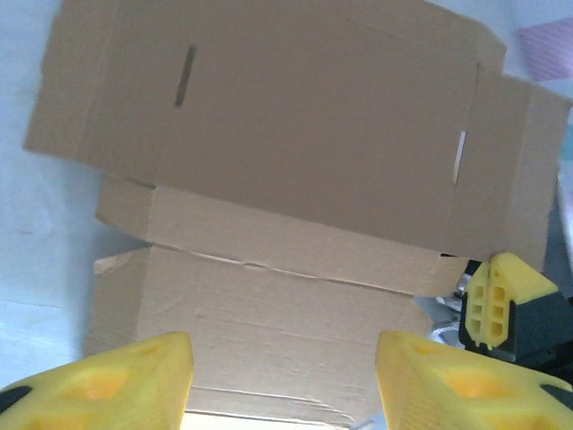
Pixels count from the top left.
Input: distance camera pixel (79, 299)
Measure in mm. Leave out the unit.
Output: 257
Input: Looking at this photo, what's the depth of the cardboard panel at (295, 179), in mm? Leave out the unit.
Output: 225
Input: Let me know the depth of pixel (483, 145). Measure in mm. Leave out the unit.
Output: 248
Input: How far is pixel (217, 223) from me, looking through this camera, in mm? Leave out the unit.
Output: 226
Input: does the camera sit more than 100 millimetres from pixel (443, 152)
Output: Yep
Input: Work out how far the cardboard panel at (295, 179) is from pixel (469, 217). Measure in mm. Leave out the unit.
Output: 128
Input: Determine the distance from pixel (483, 145) to pixel (132, 311). Measure in mm. Leave out the unit.
Output: 277
Input: Can you tell how far pixel (469, 217) is from the camera, in mm? Leave out the unit.
Output: 247
